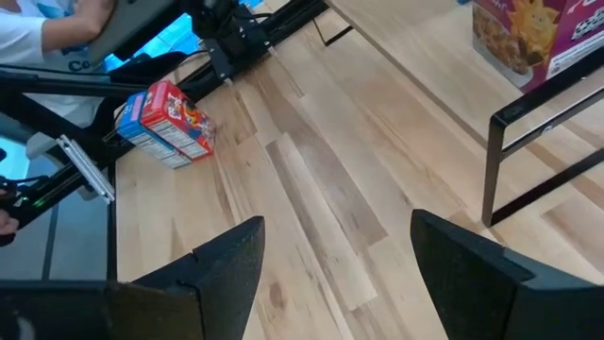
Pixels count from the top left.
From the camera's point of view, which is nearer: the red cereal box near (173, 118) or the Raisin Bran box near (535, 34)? Raisin Bran box
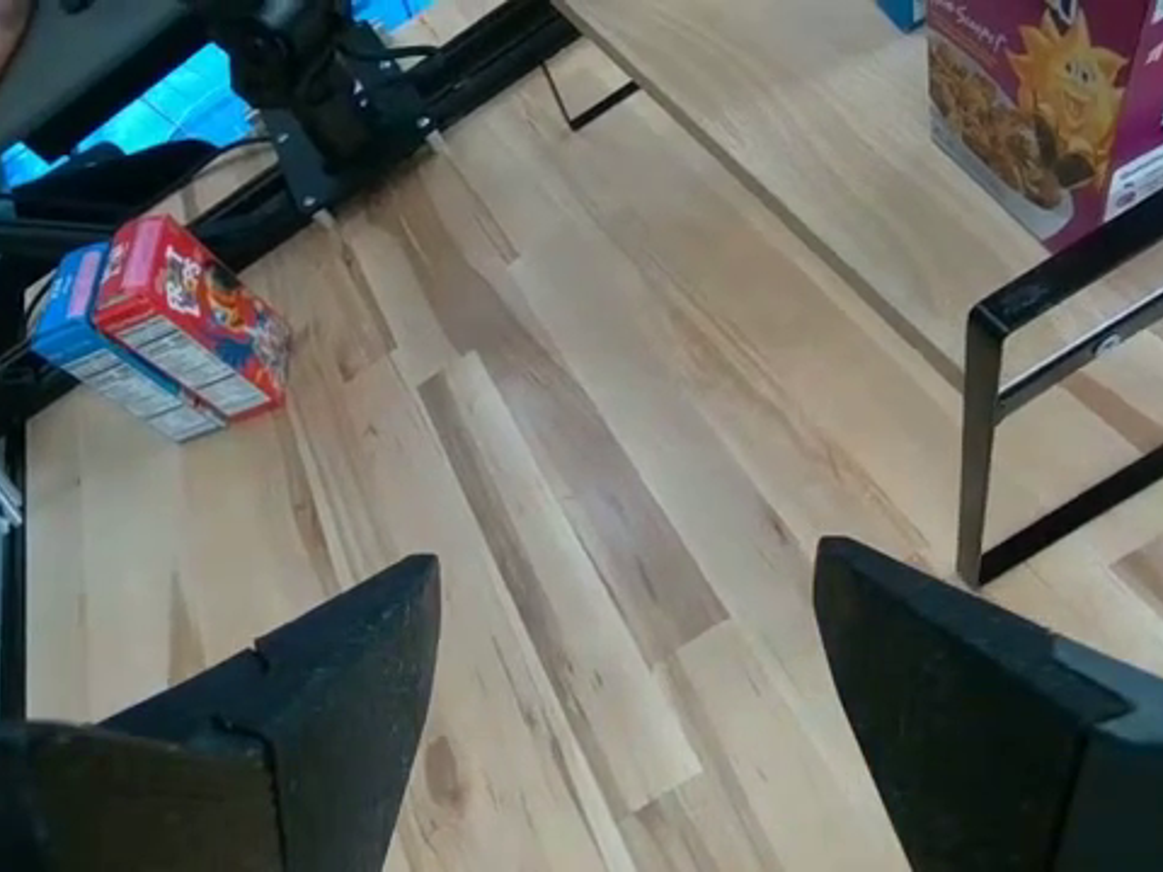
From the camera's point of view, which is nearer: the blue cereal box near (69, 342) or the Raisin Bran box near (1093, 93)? Raisin Bran box
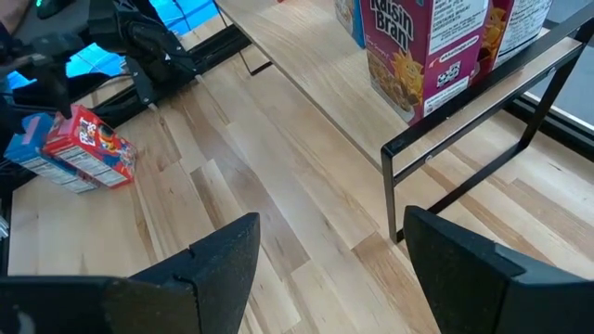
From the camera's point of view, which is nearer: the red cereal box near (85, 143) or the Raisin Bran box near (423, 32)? Raisin Bran box
